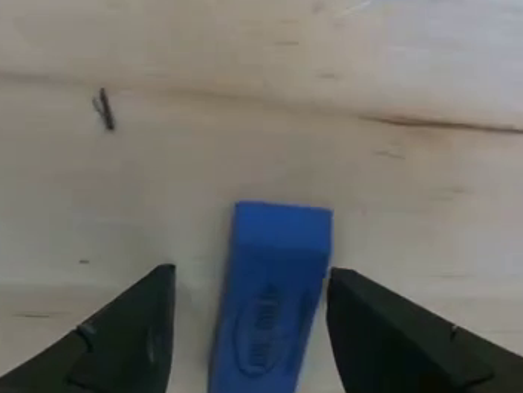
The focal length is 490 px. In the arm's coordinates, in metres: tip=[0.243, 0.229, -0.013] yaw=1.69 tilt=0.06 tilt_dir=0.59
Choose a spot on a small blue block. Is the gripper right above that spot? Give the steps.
Small blue block: at (269, 307)
Where the gripper would land: (259, 291)
Error right in the image ≈ 0.002 m
Error up in the image ≈ -0.002 m
Image right, in the arm's axes = (cos(yaw), sin(yaw)) = (cos(1.69), sin(1.69)) = (-0.119, 0.993)
Image up, in the arm's axes = (-sin(yaw), cos(yaw)) = (-0.993, -0.119)
Move = error right × image right + error up × image up = 0.002 × (-0.119, 0.993) + (-0.002) × (-0.993, -0.119) = (0.002, 0.002) m
New position = tip + move = (0.243, 0.229) + (0.002, 0.002) = (0.245, 0.231) m
Distance to move = √(0.002² + 0.002²) = 0.003 m
Lined up (within 0.02 m)? 0.003 < 0.02, so yes
